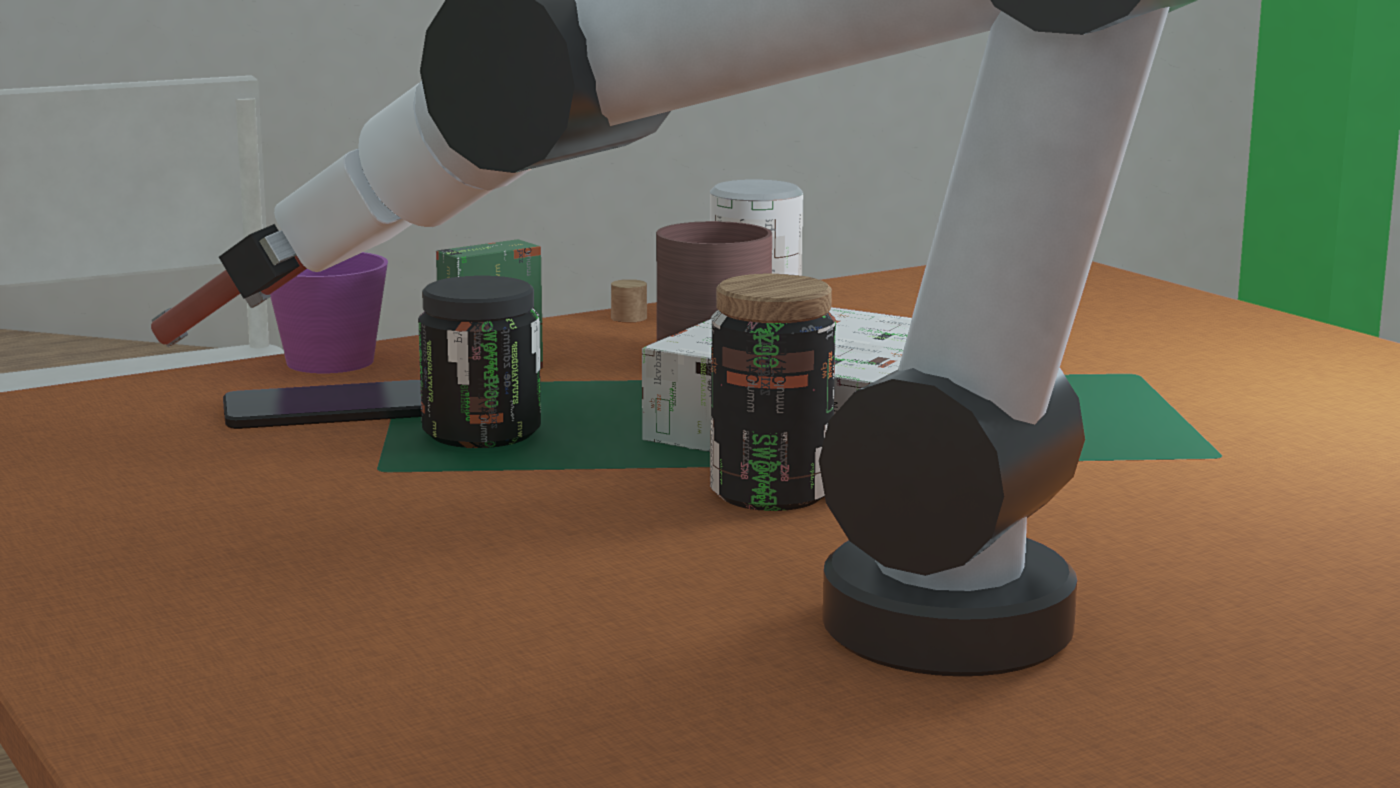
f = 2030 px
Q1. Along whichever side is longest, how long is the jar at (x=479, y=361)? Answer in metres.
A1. 0.11

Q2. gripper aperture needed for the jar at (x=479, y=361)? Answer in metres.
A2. 0.08

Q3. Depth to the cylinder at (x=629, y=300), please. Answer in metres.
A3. 1.63

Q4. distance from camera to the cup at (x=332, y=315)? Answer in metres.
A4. 1.47

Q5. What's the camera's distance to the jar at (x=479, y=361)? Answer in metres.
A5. 1.29

